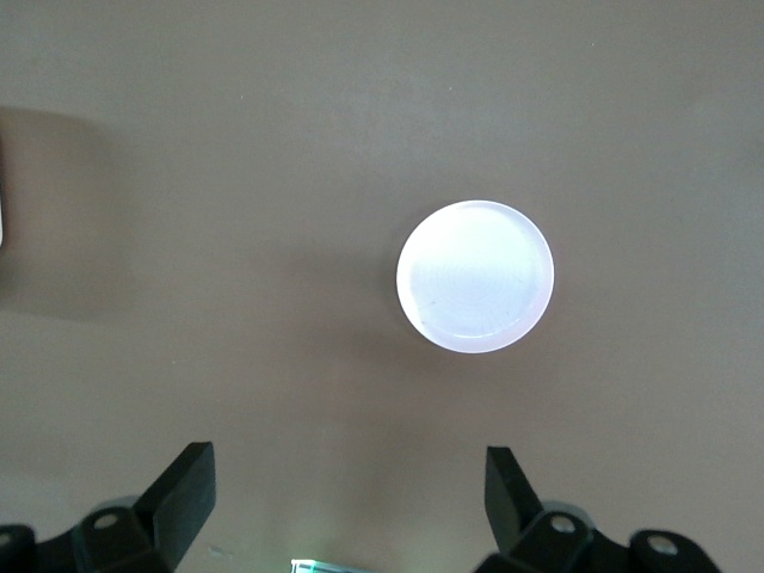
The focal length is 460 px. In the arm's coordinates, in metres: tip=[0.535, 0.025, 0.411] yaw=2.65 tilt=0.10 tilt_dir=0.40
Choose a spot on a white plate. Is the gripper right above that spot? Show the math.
White plate: at (475, 267)
Spot straight below the gripper: (394, 270)
Gap right in the image ~ 0.098 m
Gap up in the image ~ 0.004 m
Image right, in the arm's axes = (cos(yaw), sin(yaw)) = (cos(2.65), sin(2.65)) = (-0.882, 0.472)
Image up, in the arm's axes = (-sin(yaw), cos(yaw)) = (-0.472, -0.882)
Move = gap right * image right + gap up * image up = 0.098 * (-0.882, 0.472) + 0.004 * (-0.472, -0.882) = (-0.088, 0.043) m
Target = tip + move = (0.535, 0.025) + (-0.088, 0.043) = (0.447, 0.068) m
Distance to move = sqrt((-0.088)**2 + 0.043**2) = 0.098 m
Lined up (within 0.02 m)? 0.098 >= 0.02, so no
